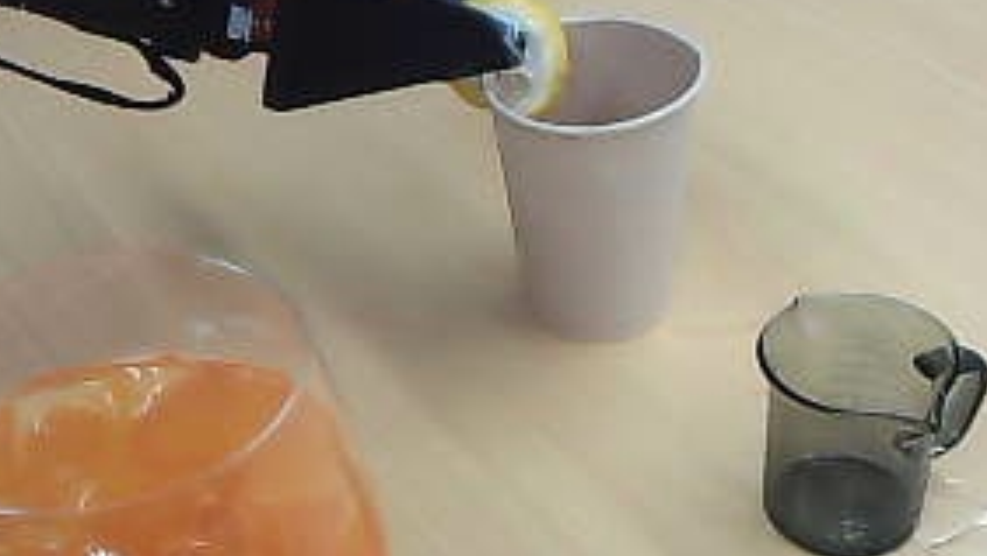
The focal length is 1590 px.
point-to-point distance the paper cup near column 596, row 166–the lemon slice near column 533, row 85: 54 millimetres
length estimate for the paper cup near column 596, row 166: 109 millimetres
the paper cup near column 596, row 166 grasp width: 61 millimetres
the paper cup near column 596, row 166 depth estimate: 507 millimetres
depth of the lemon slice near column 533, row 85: 543 millimetres
